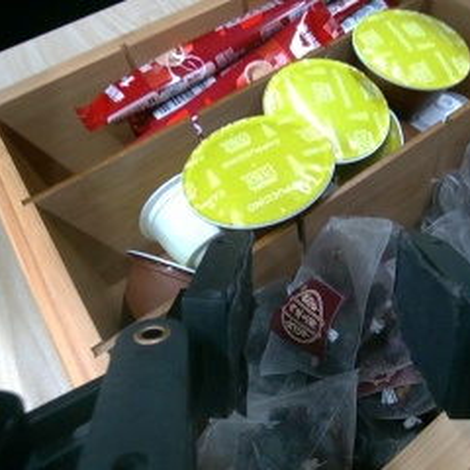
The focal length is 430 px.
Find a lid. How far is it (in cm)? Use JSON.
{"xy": [257, 173], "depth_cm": 14.1}
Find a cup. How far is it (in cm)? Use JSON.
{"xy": [171, 224], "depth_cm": 17.2}
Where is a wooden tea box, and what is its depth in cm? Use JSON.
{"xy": [73, 179], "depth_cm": 15.8}
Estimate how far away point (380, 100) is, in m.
0.18
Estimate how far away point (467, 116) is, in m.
0.16
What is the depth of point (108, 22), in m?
0.37
